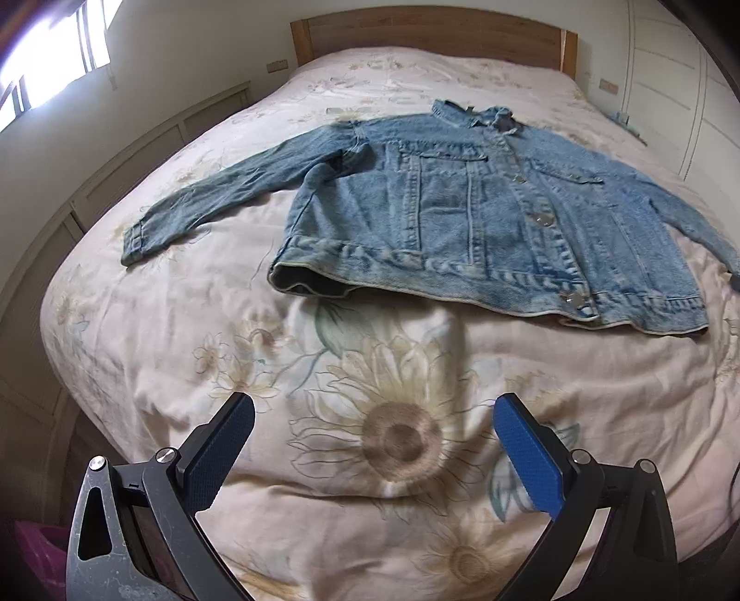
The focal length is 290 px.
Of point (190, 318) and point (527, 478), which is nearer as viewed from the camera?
point (527, 478)

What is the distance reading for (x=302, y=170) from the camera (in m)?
0.344

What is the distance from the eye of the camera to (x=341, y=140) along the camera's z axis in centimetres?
40.0

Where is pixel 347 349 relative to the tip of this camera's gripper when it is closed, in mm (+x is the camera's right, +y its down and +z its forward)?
(-18, -7, 69)

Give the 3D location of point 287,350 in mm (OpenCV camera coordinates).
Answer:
(-65, 30, 206)

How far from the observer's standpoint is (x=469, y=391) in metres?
0.162

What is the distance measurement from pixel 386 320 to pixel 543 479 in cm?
15.7

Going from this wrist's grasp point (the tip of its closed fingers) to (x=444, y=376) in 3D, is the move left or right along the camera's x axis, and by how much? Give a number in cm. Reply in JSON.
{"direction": "right", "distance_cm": 4.4}

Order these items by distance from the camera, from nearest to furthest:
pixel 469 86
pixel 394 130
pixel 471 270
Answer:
pixel 471 270, pixel 394 130, pixel 469 86

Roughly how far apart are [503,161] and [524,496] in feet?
1.361

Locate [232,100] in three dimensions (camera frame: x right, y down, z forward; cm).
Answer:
(-100.6, -150.3, 141.5)

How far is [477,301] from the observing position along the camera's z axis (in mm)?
191

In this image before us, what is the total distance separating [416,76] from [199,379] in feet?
4.223

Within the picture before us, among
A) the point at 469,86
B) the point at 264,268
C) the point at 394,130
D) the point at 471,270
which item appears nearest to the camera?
the point at 471,270

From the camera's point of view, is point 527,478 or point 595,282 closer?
point 527,478

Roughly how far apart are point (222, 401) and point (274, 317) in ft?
0.274

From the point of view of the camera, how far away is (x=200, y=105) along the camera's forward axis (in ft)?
3.770

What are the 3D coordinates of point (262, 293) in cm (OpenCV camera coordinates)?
(-10.1, -1.6, 24.4)

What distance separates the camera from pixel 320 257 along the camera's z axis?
0.208 m

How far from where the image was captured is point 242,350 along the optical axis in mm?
206

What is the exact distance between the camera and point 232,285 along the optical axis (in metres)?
0.250

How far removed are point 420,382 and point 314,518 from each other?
4.20 inches

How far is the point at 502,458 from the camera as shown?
0.141 m

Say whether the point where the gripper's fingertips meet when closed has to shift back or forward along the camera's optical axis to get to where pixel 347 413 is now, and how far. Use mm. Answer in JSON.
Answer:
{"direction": "forward", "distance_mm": 37}

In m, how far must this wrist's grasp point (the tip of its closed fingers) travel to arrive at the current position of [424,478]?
0.070

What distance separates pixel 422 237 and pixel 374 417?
0.529 ft

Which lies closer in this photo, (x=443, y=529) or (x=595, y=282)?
(x=443, y=529)
